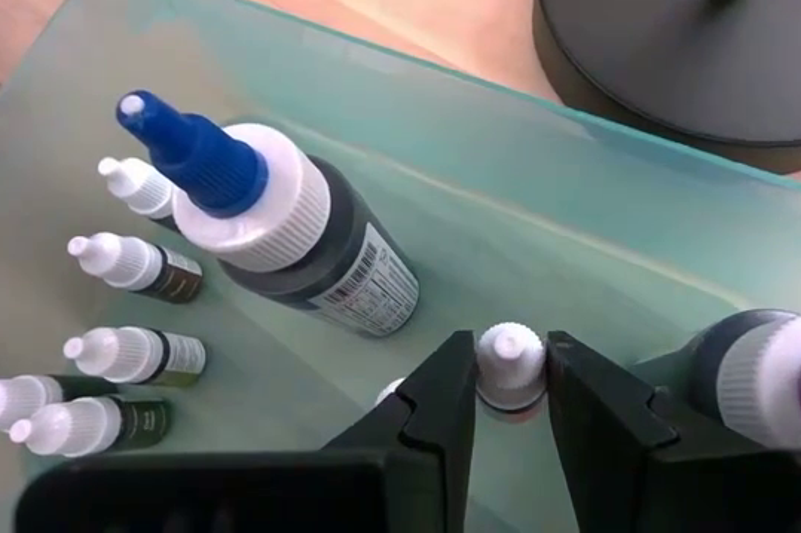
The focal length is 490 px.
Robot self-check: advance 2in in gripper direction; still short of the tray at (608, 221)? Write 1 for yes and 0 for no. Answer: 1
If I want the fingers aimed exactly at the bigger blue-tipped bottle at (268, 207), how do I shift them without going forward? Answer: 1.9in left; 1.4in up
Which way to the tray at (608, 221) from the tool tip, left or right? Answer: right
